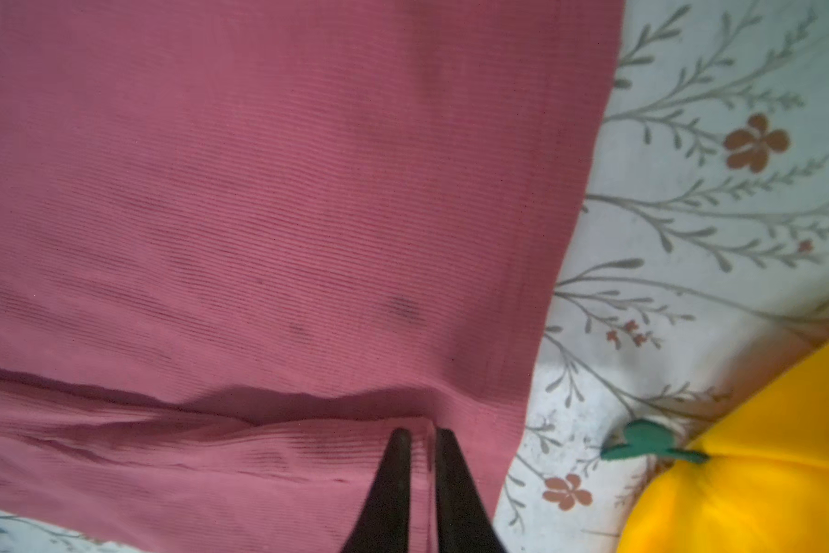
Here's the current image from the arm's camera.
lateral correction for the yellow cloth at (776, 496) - Right 9.7 cm
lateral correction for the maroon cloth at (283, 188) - Left
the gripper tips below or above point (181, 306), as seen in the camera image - Below
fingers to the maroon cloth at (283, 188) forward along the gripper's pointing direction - 3.3 cm
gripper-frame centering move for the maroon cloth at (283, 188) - Left 4.3 cm / up 6.7 cm
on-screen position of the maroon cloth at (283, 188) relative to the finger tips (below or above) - Above
